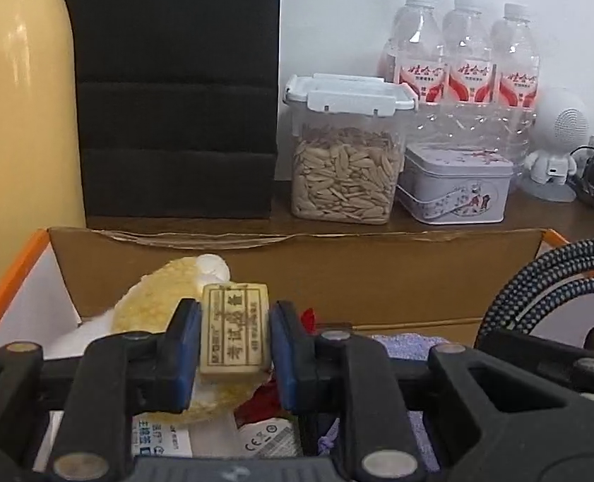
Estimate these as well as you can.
20 centimetres: is point (82, 155) farther than that from the camera? Answer yes or no. Yes
How far does the camera sit from point (334, 283)? 33 centimetres
Which is further off, point (112, 178) or point (455, 123)? Point (455, 123)
Compute the depth of point (439, 243) in camera coordinates. 33 centimetres
Can you tell how far point (348, 63) is from the camera? 57 centimetres
What's the depth to point (506, 480)? 6 centimetres
How far does point (112, 178) sit from point (506, 480)? 47 centimetres
